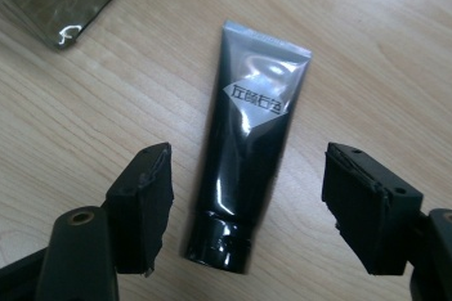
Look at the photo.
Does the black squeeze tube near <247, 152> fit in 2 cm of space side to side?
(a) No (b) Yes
a
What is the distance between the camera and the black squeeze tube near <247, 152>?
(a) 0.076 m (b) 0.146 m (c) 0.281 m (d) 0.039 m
b
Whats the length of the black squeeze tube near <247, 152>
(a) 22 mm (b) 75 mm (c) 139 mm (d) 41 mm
c
